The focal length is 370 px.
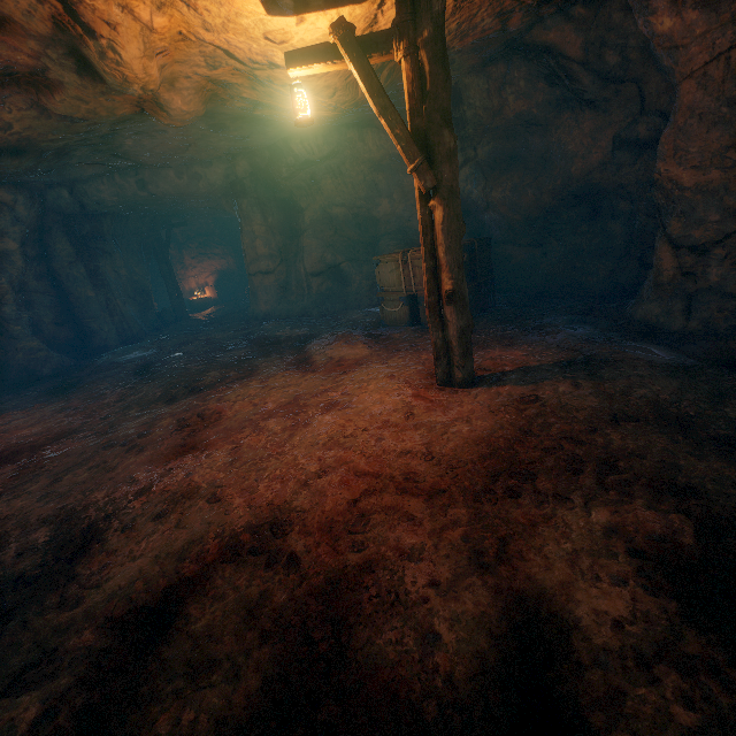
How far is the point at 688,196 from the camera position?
212 inches

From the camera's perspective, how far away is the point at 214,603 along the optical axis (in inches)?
101

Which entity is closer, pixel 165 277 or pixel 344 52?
pixel 344 52

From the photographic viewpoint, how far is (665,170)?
18.1 ft

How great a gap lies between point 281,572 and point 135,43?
610cm

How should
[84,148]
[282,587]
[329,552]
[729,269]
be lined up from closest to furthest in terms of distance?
1. [282,587]
2. [329,552]
3. [729,269]
4. [84,148]

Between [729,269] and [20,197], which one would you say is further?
[20,197]

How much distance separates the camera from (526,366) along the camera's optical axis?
546cm

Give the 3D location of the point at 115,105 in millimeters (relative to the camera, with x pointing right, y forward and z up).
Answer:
(-3982, 5805, 4145)

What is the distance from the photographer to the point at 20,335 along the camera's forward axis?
415 inches

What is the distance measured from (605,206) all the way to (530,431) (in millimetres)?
7276

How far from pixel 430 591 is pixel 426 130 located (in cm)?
454

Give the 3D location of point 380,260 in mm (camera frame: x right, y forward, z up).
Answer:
(285, 8672, 2534)

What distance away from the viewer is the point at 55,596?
2.86 metres

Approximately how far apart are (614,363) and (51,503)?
6951 millimetres

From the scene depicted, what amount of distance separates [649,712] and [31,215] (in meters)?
15.6

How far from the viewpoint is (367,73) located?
3924 millimetres

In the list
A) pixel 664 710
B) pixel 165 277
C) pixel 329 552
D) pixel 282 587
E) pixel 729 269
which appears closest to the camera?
pixel 664 710

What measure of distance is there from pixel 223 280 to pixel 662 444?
22.5 metres

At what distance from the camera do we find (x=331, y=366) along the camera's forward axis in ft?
22.9

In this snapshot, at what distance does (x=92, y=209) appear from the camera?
1187 cm

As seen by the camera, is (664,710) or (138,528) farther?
(138,528)

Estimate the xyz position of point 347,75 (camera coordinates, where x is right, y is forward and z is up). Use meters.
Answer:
(-0.32, 5.84, 4.64)
